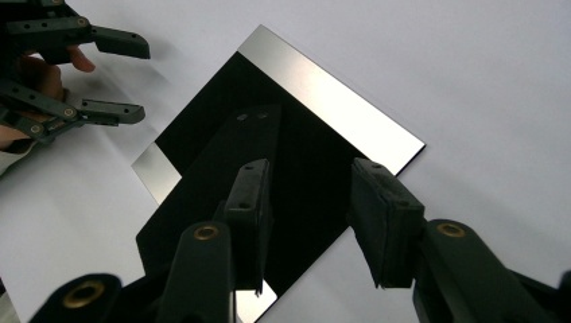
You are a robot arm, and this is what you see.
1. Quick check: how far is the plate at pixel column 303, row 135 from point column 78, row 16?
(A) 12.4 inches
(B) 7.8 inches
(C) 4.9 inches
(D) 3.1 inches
(B) 7.8 inches
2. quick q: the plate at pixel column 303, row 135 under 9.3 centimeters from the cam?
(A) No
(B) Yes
(A) No
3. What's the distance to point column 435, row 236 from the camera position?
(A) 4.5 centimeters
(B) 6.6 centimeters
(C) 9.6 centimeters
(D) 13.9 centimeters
(B) 6.6 centimeters
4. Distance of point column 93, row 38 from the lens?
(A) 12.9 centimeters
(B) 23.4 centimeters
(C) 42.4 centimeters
(B) 23.4 centimeters
